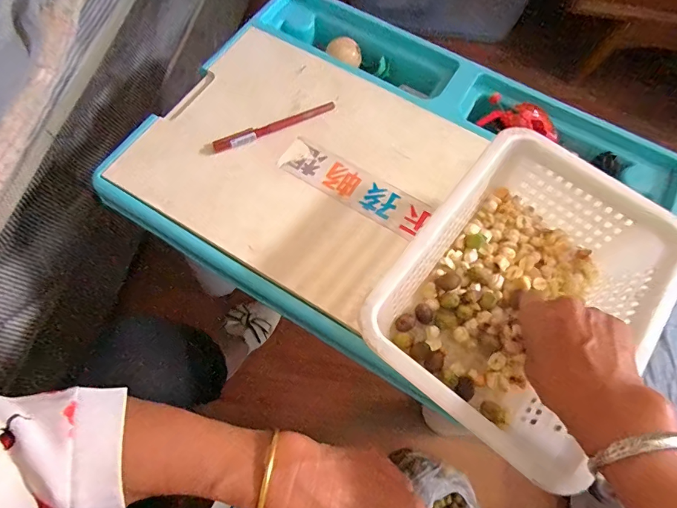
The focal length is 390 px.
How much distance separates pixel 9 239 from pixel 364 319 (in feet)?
1.58

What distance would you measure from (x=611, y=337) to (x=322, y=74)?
1.391 feet

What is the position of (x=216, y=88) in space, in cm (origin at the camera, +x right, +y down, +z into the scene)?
(-15.4, -20.8, 48.3)

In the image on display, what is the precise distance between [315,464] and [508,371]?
7.82 inches

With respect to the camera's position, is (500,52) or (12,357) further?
(500,52)

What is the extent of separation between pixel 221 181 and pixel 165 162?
0.224 ft

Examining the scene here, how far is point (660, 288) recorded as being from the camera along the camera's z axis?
0.32 metres

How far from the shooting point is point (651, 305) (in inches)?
12.61

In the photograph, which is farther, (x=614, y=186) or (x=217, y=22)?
(x=217, y=22)

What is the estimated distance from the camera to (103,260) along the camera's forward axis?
616 millimetres

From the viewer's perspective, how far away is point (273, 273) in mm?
406

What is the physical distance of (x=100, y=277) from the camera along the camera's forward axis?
613mm

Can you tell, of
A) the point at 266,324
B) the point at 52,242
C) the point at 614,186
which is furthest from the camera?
the point at 266,324

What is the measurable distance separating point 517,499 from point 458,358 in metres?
0.50

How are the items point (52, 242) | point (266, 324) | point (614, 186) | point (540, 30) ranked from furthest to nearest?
point (540, 30) > point (266, 324) > point (52, 242) > point (614, 186)

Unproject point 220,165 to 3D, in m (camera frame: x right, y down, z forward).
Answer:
(-0.139, -0.104, 0.454)

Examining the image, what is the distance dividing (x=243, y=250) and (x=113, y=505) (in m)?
0.24

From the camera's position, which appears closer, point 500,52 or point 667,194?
point 667,194

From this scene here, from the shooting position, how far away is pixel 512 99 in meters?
0.52

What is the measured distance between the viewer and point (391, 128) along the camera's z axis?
48.2cm

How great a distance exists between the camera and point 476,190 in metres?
0.38

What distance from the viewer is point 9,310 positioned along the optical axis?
0.51 metres

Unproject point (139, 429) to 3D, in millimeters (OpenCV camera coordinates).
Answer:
(-141, 124, 272)
